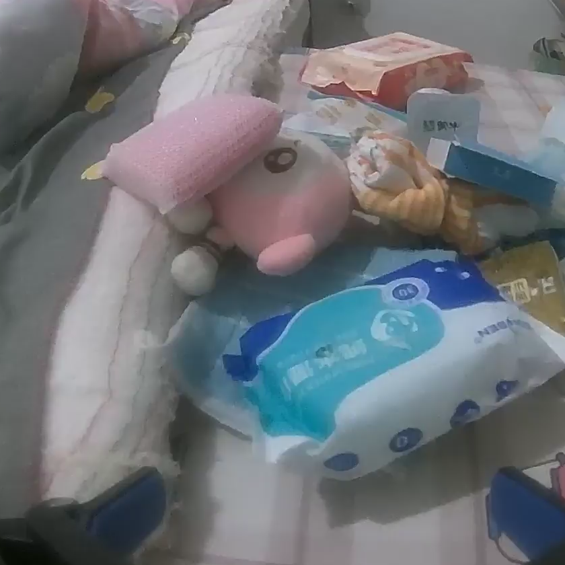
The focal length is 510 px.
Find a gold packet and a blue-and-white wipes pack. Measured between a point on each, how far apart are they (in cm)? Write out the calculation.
Gold packet: pixel (533, 286), depth ~ 25.5 cm
Blue-and-white wipes pack: pixel (390, 366), depth ~ 19.2 cm
Difference across the image ~ 9.5 cm
Depth difference = 25.5 - 19.2 = 6.3 cm
Distance = sqrt(difference across the image**2 + depth difference**2) = sqrt(9.5**2 + 6.3**2) = 11.4 cm
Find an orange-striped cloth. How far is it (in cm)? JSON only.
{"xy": [416, 190], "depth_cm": 28.7}
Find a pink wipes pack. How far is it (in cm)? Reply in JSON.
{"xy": [383, 64], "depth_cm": 45.3}
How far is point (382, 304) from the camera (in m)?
0.219
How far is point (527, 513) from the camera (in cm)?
11.1
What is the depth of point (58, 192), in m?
0.319
